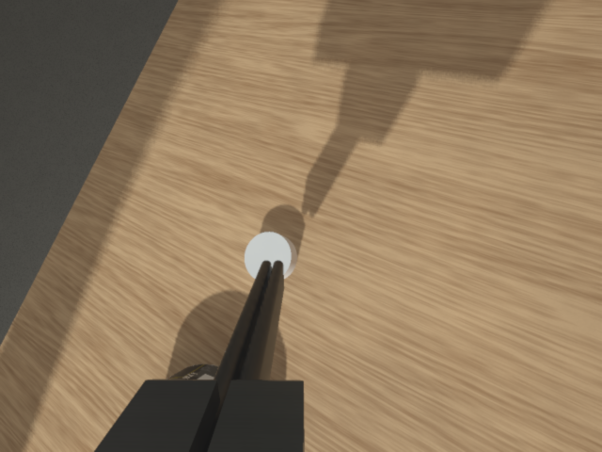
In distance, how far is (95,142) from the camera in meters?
1.493

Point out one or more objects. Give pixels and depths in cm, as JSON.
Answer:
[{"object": "cap", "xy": [270, 251], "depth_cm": 14.4}]

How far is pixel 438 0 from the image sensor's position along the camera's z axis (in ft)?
0.538

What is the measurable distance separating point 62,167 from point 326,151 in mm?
2170

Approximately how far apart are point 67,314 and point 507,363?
32.0 centimetres

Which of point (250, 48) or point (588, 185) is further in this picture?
point (250, 48)

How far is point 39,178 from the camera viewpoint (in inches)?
61.72

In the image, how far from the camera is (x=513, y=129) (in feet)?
0.446

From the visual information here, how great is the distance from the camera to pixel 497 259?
12.6 centimetres

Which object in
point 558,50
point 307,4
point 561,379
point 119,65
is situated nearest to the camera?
point 561,379

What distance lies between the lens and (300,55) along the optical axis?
18.5 centimetres

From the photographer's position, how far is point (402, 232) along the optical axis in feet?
0.461

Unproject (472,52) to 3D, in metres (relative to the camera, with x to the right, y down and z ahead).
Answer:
(0.116, -0.117, 0.151)

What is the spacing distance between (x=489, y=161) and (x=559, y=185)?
0.036 meters

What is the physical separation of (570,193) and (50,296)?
0.393 meters

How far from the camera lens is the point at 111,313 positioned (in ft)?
0.600

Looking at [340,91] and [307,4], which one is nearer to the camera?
[340,91]

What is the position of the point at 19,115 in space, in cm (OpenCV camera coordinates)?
(-224.2, -88.0, 177.7)
